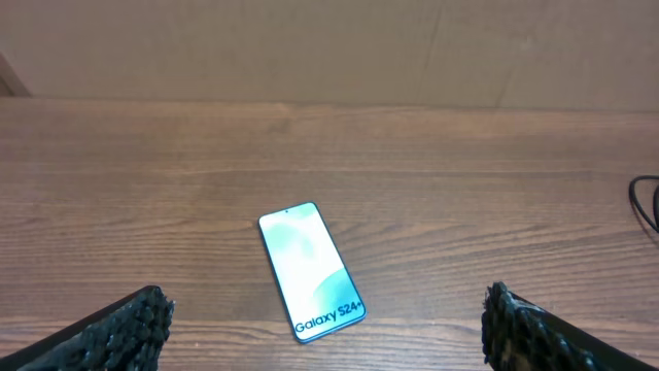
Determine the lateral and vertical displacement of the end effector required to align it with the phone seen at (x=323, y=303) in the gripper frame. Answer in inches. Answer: left: 0.3 inches; down: 7.3 inches
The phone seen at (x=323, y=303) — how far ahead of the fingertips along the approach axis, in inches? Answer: 7.2 inches
